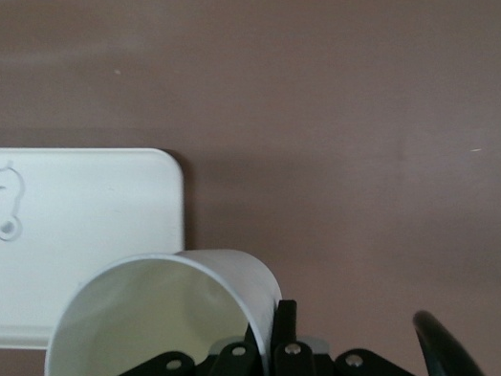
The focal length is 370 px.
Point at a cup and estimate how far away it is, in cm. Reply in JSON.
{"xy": [148, 306], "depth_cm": 16.7}
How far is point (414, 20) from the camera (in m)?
0.371
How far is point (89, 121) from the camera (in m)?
0.397
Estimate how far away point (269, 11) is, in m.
0.379
